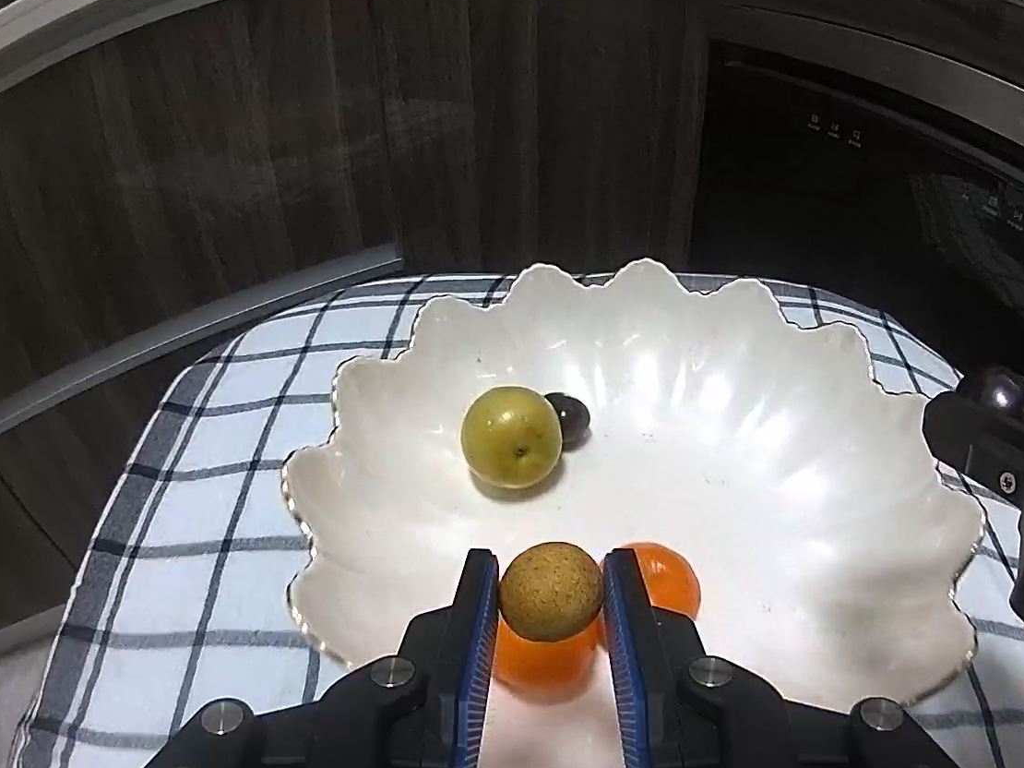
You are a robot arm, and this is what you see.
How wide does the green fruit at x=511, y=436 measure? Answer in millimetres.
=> The true width of the green fruit at x=511, y=436 is 47mm.
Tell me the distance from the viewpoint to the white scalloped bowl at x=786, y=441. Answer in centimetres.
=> The white scalloped bowl at x=786, y=441 lies at roughly 28.7cm from the camera.
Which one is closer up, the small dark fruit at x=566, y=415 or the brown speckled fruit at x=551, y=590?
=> Between the brown speckled fruit at x=551, y=590 and the small dark fruit at x=566, y=415, the nearer to the camera turns out to be the brown speckled fruit.
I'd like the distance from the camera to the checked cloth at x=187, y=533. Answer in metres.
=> The range from the camera to the checked cloth at x=187, y=533 is 0.256m.
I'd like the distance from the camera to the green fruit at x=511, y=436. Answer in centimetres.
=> The camera sees the green fruit at x=511, y=436 at a depth of 25.4cm.
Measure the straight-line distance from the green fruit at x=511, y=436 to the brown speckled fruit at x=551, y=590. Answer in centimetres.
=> The distance separating the green fruit at x=511, y=436 and the brown speckled fruit at x=551, y=590 is roughly 14.5cm.
